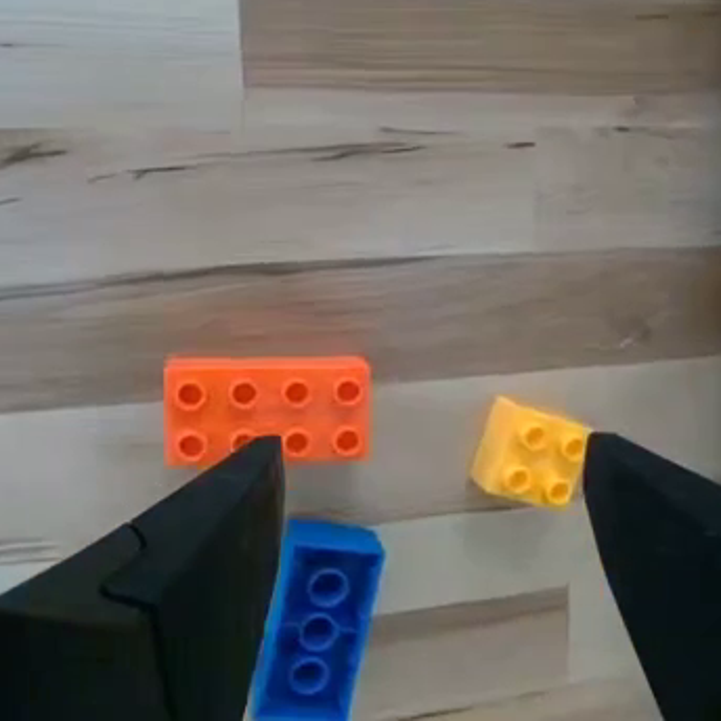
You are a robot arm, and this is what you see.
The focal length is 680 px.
- What is the vertical displacement of the blue brick located at (319, 608) from the gripper axis in the gripper frame (inches)?
- Down by 4.2 inches.
- For alignment with the small yellow brick located at (531, 453), what lateral step should the arm take (inches)?
- Right by 1.7 inches.
- How far must the jaws travel forward to reach the level of the red-orange brick located at (269, 411) (inches)?
- 3.9 inches.
